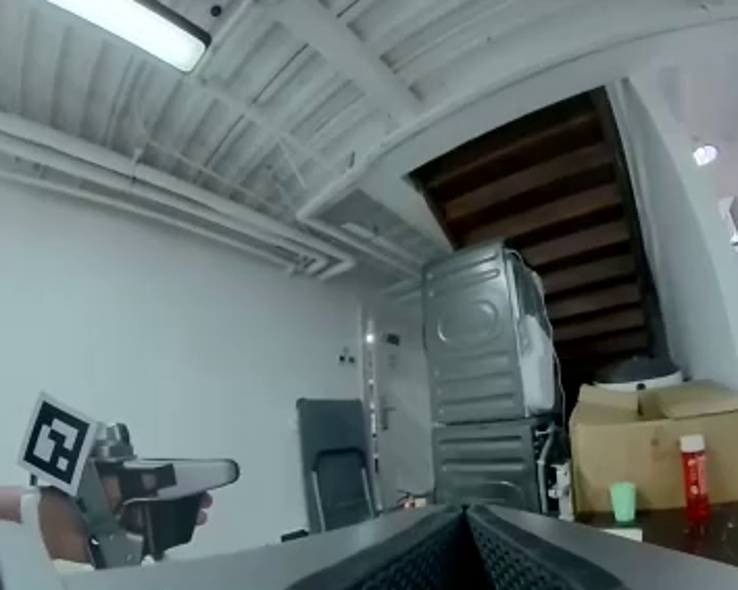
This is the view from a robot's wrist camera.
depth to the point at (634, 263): 1.69 m
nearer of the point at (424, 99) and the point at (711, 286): the point at (711, 286)
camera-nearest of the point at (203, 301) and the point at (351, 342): the point at (203, 301)
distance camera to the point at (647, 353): 1.91 m
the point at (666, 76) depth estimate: 1.82 m
